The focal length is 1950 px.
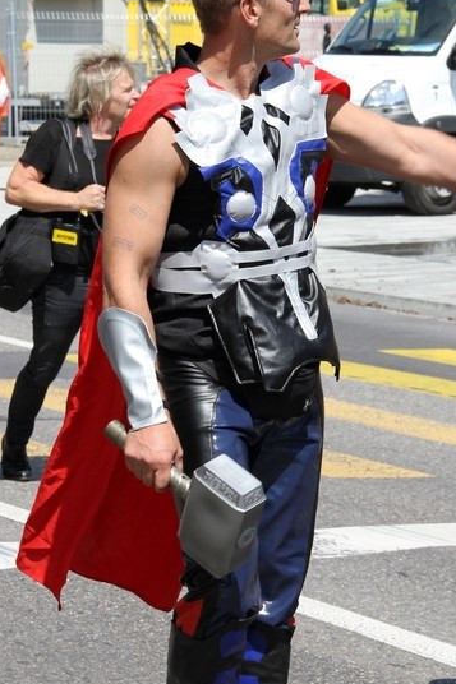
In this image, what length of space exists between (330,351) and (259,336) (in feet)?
0.82

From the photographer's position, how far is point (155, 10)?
34473 mm

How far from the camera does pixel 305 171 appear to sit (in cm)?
430

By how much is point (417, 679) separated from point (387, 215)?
16.6 metres

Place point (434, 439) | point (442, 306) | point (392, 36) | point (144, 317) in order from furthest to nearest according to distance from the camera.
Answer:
point (392, 36), point (442, 306), point (434, 439), point (144, 317)

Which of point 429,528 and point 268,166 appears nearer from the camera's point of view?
point 268,166

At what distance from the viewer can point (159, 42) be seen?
3240 centimetres

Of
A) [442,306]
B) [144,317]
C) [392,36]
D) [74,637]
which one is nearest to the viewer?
[144,317]

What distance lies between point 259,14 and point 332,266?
13.2 m

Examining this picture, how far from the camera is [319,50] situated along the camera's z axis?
104 feet

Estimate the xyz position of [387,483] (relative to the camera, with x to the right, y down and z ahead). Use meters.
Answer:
(0.71, 0.62, 8.60)

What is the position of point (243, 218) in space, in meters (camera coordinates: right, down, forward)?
(0.03, -0.26, 4.16)

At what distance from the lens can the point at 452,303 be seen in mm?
15159

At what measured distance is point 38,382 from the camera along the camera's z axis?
843 cm

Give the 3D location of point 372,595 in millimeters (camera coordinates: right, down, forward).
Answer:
(490, 860, 6603)

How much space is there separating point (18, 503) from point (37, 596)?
157 cm

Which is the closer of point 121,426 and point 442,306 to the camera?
point 121,426

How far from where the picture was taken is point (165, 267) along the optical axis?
4190 millimetres

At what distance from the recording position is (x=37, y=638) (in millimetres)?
5979

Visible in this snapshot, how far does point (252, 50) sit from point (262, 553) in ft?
3.58

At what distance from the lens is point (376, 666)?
575 cm

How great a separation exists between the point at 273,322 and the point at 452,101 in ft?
58.9

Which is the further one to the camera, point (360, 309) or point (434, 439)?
point (360, 309)
